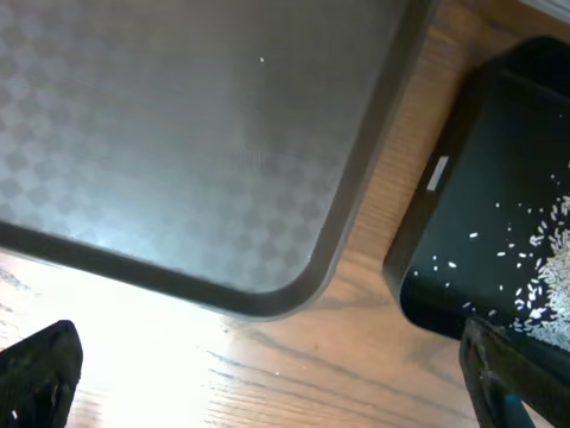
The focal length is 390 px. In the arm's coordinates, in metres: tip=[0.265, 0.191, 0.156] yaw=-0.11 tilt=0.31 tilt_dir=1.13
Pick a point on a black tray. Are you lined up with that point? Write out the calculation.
Black tray: pixel (546, 96)
Where the gripper would land: (238, 230)
Offset right in the picture ~ 0.212 m
Offset up in the picture ~ 0.092 m
Picture right, in the arm's axes = (cos(yaw), sin(yaw)) = (cos(-0.11), sin(-0.11)) = (0.994, -0.110)
Picture up, in the arm's axes = (-sin(yaw), cos(yaw)) = (0.110, 0.994)
Move = offset right * picture right + offset up * picture up = 0.212 * (0.994, -0.110) + 0.092 * (0.110, 0.994) = (0.221, 0.068) m
New position = tip + move = (0.265, 0.191) + (0.221, 0.068) = (0.486, 0.259) m
Distance to move = sqrt(0.221**2 + 0.068**2) = 0.231 m
Lined up (within 0.02 m)? 0.231 >= 0.02, so no
